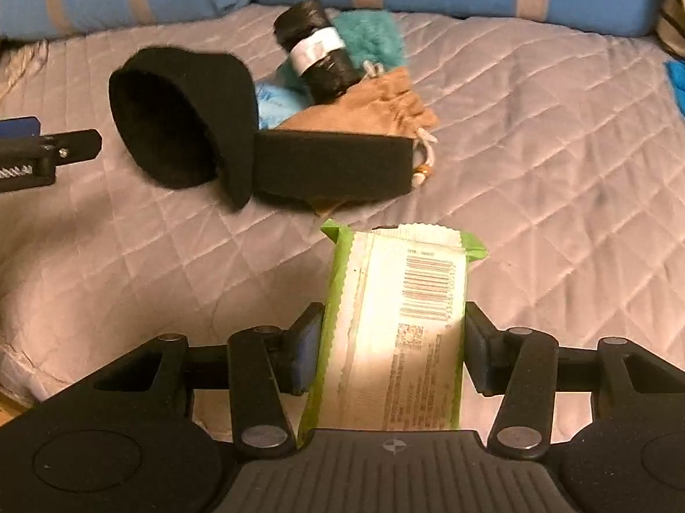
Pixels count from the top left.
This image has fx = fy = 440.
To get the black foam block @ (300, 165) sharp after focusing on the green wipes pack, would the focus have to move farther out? Yes
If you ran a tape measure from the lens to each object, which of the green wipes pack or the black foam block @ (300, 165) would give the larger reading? The black foam block
